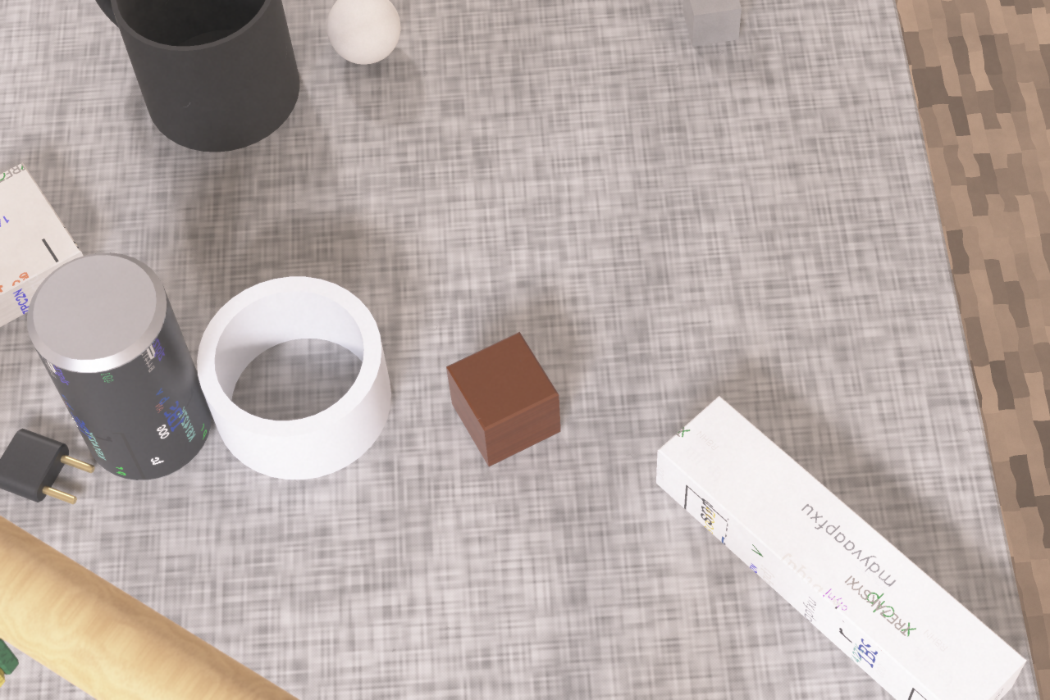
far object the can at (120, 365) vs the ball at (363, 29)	The ball
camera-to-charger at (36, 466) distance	95 cm
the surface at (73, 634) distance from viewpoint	48 cm
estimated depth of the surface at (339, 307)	96 cm
